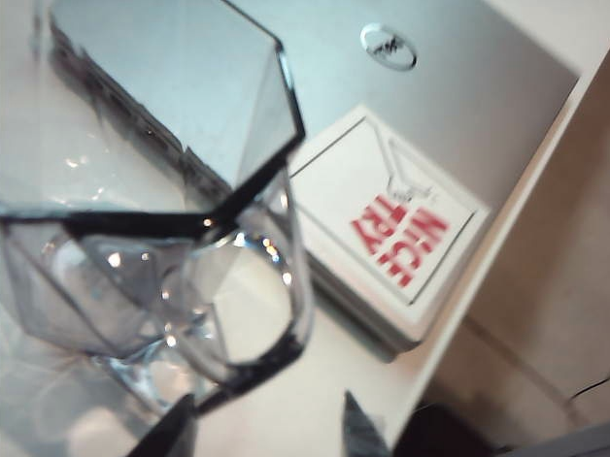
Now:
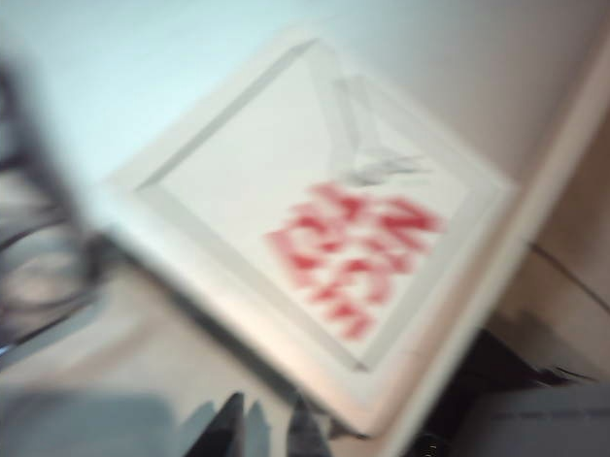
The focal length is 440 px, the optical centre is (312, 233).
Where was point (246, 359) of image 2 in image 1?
[331, 303]
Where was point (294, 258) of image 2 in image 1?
[366, 237]
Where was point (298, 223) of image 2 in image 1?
[367, 217]
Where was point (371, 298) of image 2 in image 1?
[412, 264]
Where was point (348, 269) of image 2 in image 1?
[397, 247]
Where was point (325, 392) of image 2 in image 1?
[391, 314]
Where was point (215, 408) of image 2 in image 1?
[314, 331]
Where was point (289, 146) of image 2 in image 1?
[356, 173]
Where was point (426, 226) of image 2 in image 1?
[440, 226]
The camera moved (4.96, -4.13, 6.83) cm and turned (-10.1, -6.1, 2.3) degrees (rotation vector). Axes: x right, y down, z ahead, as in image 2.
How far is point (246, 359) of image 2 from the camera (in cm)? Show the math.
Match in image 1: (331, 303)
Lens distortion: small
With the camera's turn undone = (331, 303) rotated by (10.1, 6.1, -2.3) degrees = (379, 223)
Disparity in y = 223 - 359 = -136 px
Pixels from centre = 223 - 233 = -10 px
Depth = (focal length * move down - pixels from centre * move ahead) / disparity = (440 * (-4.13) - (-10) * 6.83) / (-136) = (-1817.2 - (-68.3)) / (-136) = -1748.9 / (-136) = 12.9 cm
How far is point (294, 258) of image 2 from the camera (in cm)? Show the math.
Match in image 1: (366, 237)
Lens distortion: small
With the camera's turn undone = (366, 237) rotated by (10.1, 6.1, -2.3) degrees = (414, 155)
Disparity in x = 414 - 294 = 120 px
Pixels from centre = 414 - 312 = 102 px
Depth = (focal length * move right - pixels from centre * move ahead) / disparity = (440 * 4.96 - 102 * 6.83) / 120 = (2182.4 - 696.66) / 120 = 1485.74 / 120 = 12.4 cm
